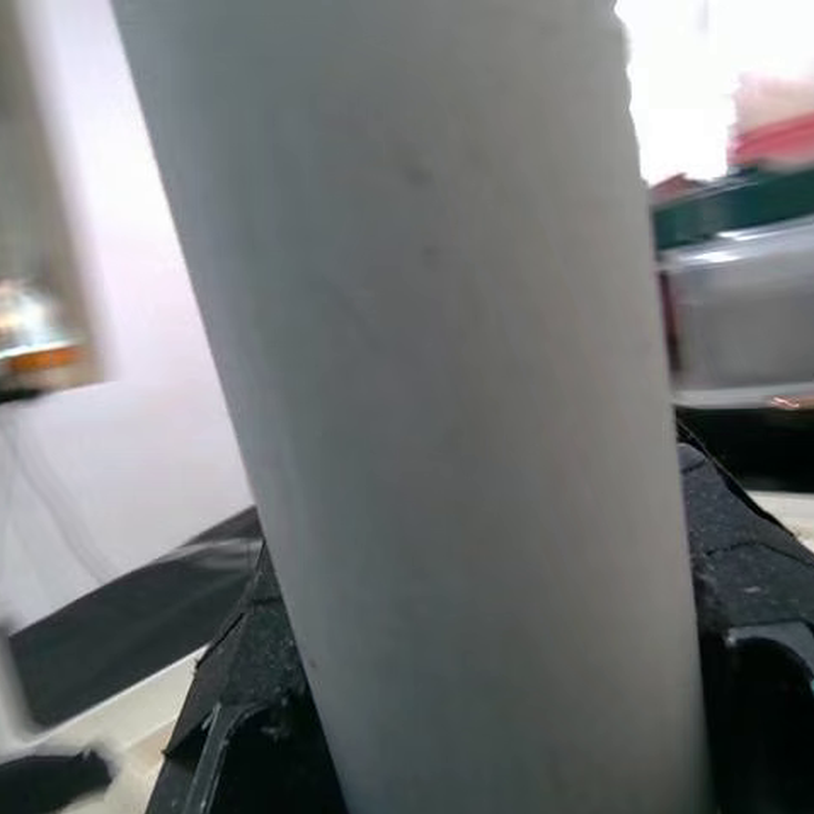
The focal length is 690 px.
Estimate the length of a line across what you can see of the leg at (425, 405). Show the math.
True size ≈ 3.8 cm
Opposite edges: (238, 430), (667, 374)
Size in pixels = √((667 - 238)² + (430 - 374)²) = 433 px
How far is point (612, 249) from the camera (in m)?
0.06
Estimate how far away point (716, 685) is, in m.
0.06
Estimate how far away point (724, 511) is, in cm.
7.2
